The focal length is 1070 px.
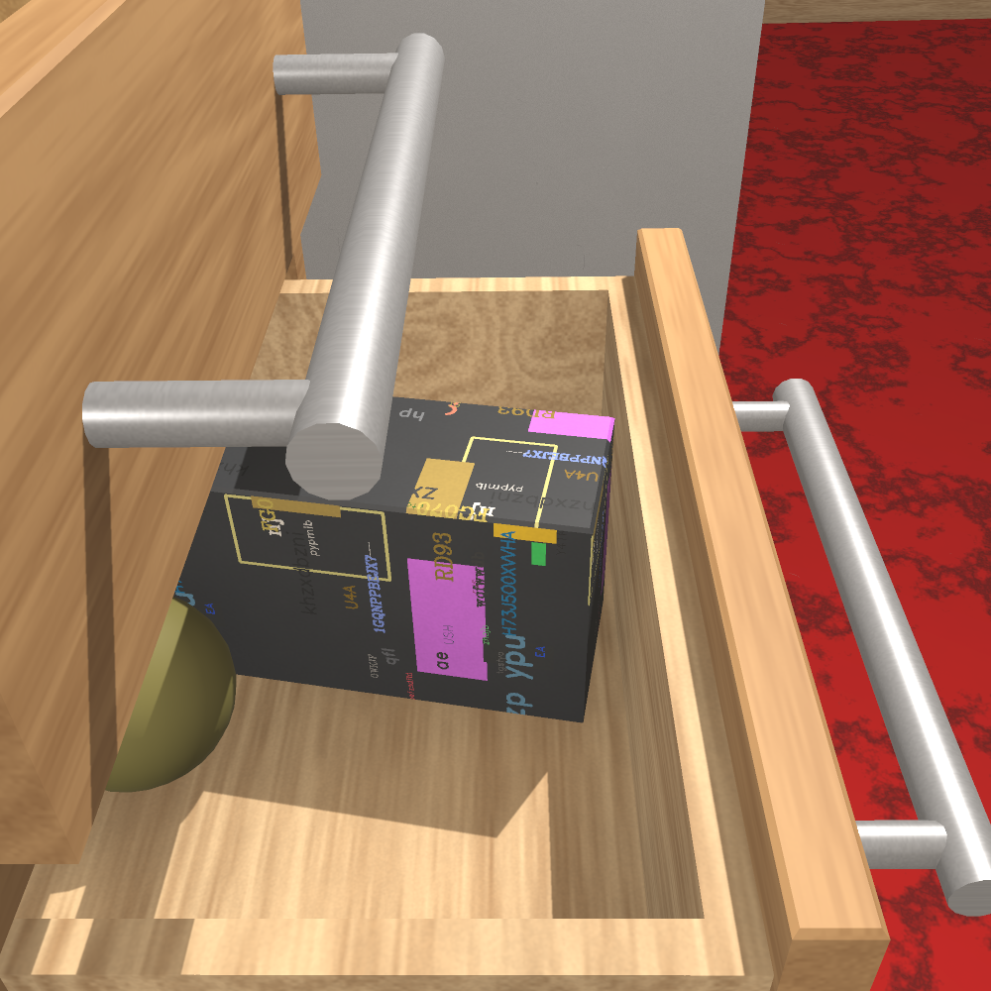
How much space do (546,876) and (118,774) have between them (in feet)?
0.293

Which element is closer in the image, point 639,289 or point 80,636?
point 80,636

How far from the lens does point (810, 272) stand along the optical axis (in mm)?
2179

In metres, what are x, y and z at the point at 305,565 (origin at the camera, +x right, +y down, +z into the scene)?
(-0.041, 0.015, 0.233)

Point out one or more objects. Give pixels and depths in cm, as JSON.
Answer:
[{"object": "box", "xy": [420, 562], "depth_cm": 22.6}]

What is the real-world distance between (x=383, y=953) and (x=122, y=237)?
0.101 m

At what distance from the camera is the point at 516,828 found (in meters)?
0.227

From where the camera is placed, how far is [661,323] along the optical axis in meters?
0.249

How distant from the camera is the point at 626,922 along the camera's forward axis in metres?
0.147

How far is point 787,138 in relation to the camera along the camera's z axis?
2.762m

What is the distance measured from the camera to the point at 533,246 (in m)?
0.721

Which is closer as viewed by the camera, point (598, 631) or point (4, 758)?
point (4, 758)

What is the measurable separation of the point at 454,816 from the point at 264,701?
5.7 centimetres

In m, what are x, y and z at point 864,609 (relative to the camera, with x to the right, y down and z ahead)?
(0.076, 0.024, 0.220)

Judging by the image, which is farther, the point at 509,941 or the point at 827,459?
the point at 827,459

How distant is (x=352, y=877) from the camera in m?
0.219

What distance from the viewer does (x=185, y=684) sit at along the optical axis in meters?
0.217

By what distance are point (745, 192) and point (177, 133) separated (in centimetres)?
250.5
